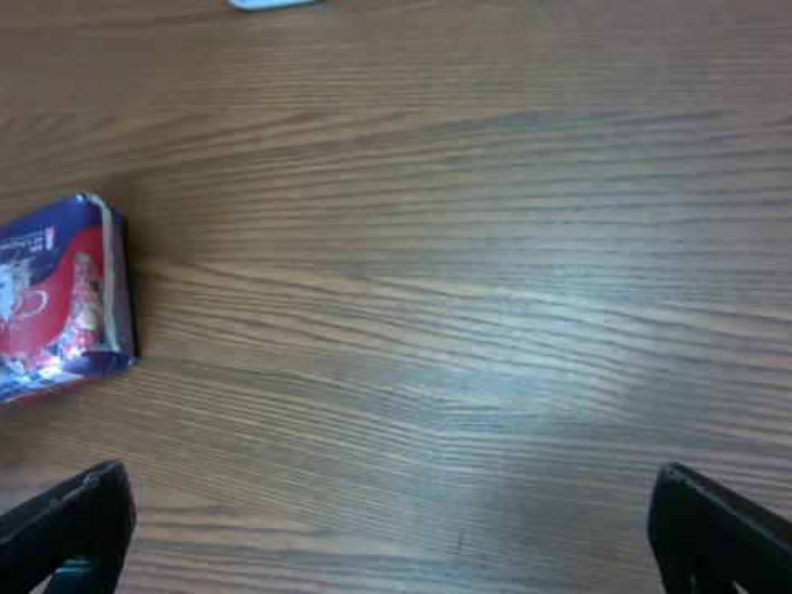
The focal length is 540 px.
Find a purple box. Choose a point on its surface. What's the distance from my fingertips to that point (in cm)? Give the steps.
Where the fingertips would meet: at (386, 490), depth ≈ 9.5 cm
Purple box: at (35, 274), depth ≈ 36.0 cm
Ahead = object depth − fingertip depth = 36.0 − 9.5 = 26.5 cm
Right of the fingertips ≈ -23.8 cm
Down from the fingertips ≈ -4.8 cm
Distance = √(ahead² + right² + down²) = √(26.5² + (-23.8)² + (-4.8)²) = 35.9 cm
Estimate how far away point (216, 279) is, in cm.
39.1
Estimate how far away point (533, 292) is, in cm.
32.8
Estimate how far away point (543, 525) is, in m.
0.303
